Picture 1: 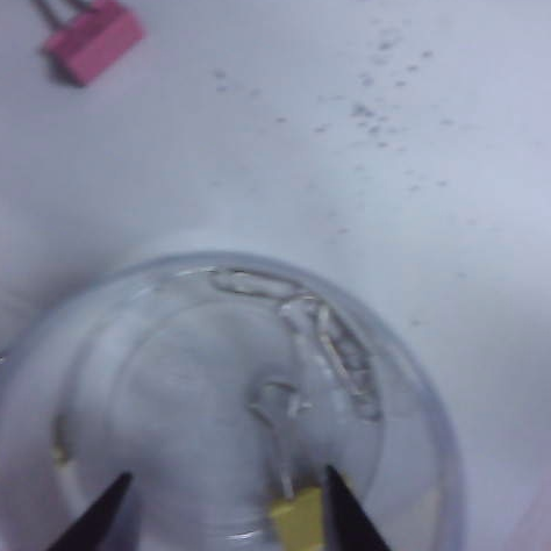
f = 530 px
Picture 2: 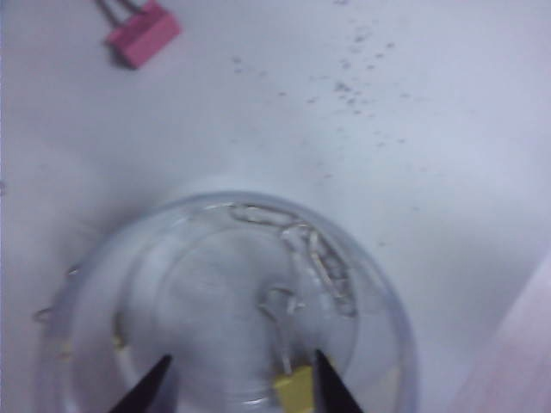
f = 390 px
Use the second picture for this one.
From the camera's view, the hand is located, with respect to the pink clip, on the right.
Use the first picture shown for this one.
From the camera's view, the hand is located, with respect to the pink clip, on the right.
